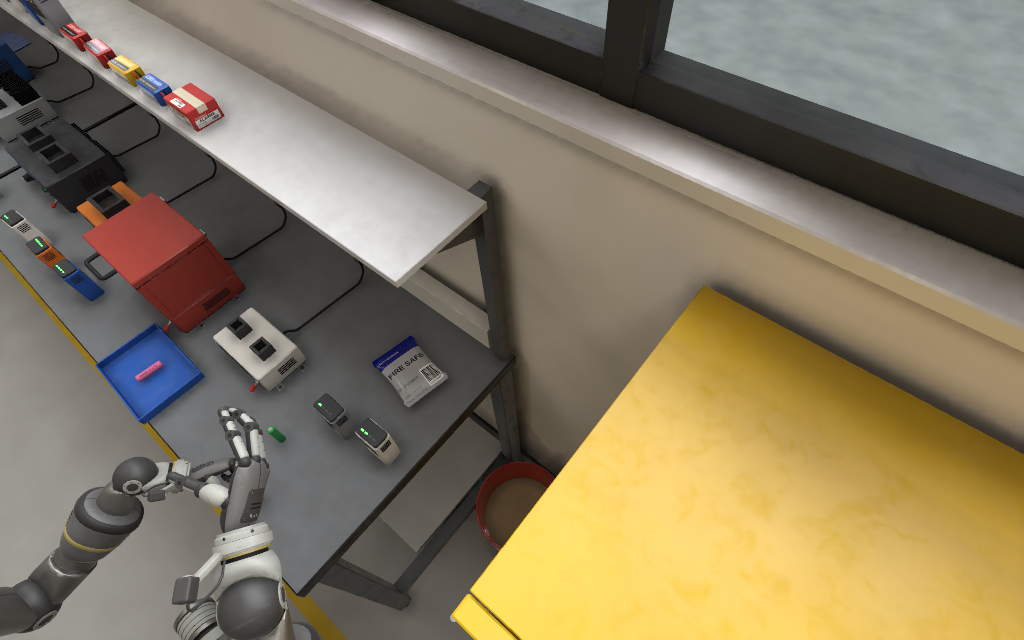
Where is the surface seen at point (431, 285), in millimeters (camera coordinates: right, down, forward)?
(-201, -86, 1295)

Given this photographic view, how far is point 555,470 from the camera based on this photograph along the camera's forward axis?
6.123ft

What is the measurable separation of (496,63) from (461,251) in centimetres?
47.7

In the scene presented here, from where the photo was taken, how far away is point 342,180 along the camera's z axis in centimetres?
88.5

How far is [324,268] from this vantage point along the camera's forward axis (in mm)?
1515

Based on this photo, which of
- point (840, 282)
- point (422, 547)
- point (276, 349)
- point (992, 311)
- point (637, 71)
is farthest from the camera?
point (422, 547)

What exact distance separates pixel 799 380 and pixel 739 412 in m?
0.086

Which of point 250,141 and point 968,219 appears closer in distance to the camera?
point 968,219

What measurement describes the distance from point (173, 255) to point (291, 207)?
62.0 cm

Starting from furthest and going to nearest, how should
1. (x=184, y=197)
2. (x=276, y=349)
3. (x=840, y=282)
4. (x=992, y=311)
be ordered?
(x=184, y=197) → (x=276, y=349) → (x=840, y=282) → (x=992, y=311)

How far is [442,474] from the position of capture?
6.038ft

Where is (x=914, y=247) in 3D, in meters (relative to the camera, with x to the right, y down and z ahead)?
(0.389, -0.070, 0.502)

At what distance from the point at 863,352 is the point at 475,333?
82.8cm

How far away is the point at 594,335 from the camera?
3.295 ft

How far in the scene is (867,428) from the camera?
56.2 centimetres

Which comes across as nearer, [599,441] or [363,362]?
[599,441]

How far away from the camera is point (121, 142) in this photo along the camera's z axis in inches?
74.64

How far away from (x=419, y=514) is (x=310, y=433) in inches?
26.90

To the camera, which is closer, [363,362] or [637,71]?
[637,71]

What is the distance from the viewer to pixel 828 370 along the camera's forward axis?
60.2 cm

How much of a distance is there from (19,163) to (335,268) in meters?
1.146

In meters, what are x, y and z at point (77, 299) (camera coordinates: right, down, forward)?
(-1.254, -0.059, 1.499)

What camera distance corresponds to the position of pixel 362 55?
0.869 metres
